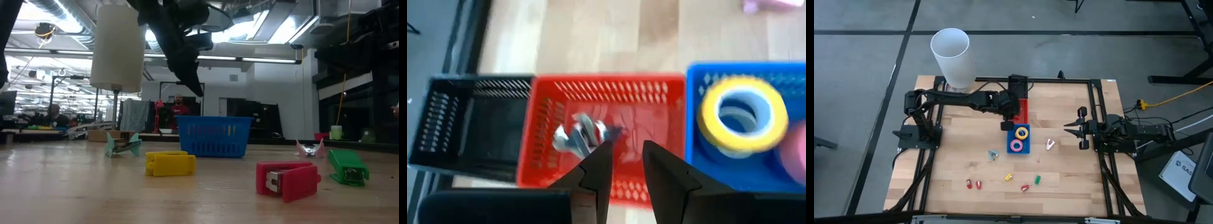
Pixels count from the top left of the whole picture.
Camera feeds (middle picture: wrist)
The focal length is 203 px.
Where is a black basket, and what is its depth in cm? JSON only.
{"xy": [469, 134], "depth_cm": 28.1}
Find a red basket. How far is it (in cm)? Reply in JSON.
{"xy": [606, 106], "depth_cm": 24.3}
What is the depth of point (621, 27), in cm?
26.3
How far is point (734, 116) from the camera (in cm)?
19.3
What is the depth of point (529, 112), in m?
0.202
